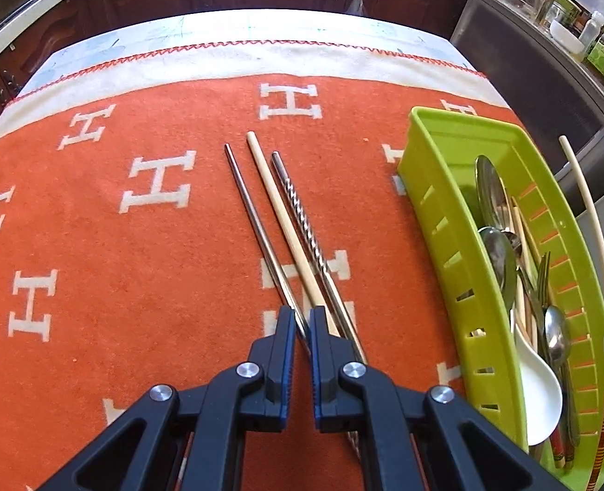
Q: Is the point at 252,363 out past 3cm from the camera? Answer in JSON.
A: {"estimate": true}
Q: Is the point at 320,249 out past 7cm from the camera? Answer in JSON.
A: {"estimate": true}
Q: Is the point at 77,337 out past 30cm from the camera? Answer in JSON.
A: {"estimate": false}
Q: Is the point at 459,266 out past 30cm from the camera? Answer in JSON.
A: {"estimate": false}
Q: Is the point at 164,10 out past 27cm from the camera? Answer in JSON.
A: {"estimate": true}
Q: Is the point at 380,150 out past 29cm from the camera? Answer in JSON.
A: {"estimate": false}
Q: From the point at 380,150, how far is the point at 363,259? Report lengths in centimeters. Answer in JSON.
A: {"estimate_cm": 8.5}
